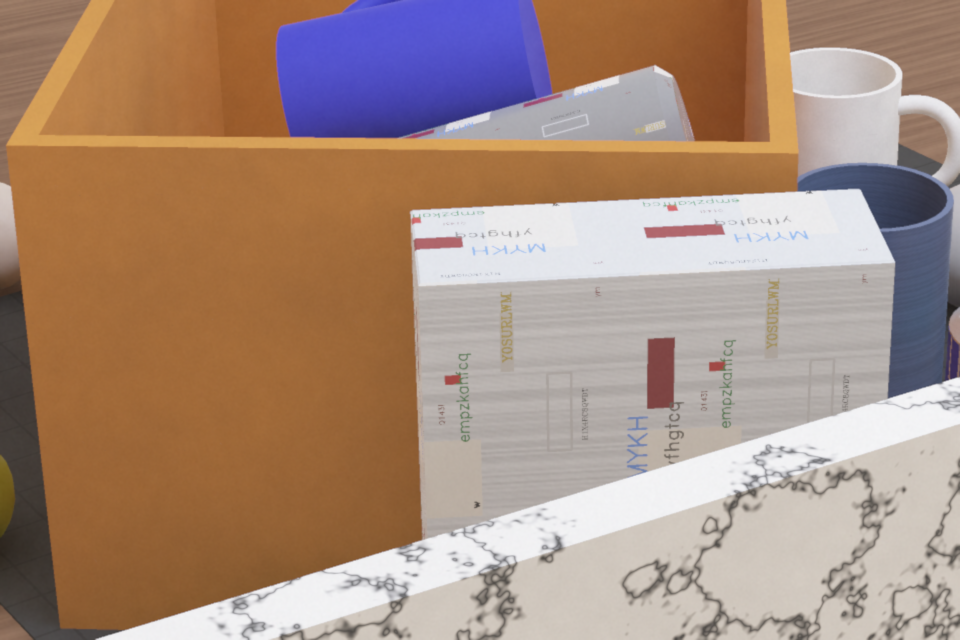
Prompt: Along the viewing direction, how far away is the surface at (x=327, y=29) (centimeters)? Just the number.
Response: 115.3

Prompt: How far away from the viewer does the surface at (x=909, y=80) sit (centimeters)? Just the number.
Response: 162.5

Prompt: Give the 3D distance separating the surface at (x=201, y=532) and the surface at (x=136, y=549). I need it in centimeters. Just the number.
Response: 2.9

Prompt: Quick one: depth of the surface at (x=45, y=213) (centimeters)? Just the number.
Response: 101.3

